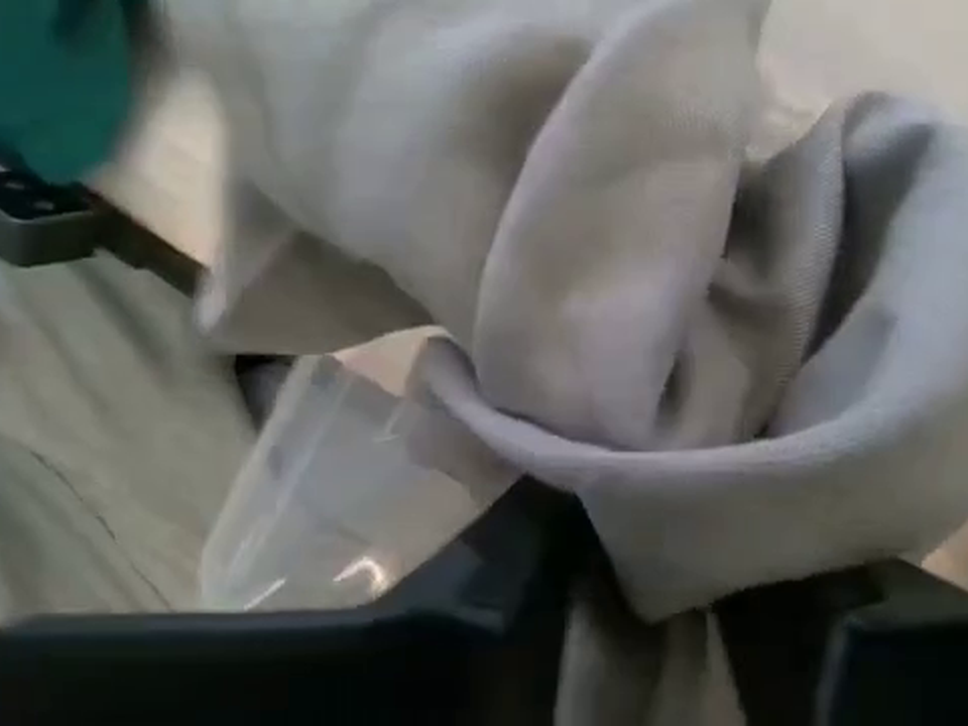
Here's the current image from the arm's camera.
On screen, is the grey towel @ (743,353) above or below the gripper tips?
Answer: above
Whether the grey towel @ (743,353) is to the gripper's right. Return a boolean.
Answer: true
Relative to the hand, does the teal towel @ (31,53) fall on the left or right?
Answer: left
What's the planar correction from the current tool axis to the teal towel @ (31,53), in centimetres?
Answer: left by 27.0 cm and up by 8.7 cm
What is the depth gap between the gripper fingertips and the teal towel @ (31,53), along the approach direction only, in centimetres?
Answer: roughly 24.3 cm
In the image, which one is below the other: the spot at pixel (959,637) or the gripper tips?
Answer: the spot at pixel (959,637)
